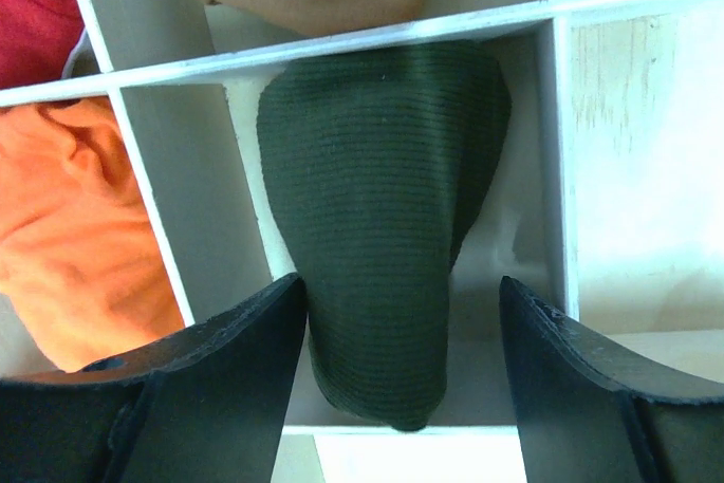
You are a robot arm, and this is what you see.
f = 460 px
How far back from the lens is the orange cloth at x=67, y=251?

138 mm

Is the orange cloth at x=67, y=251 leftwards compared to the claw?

yep

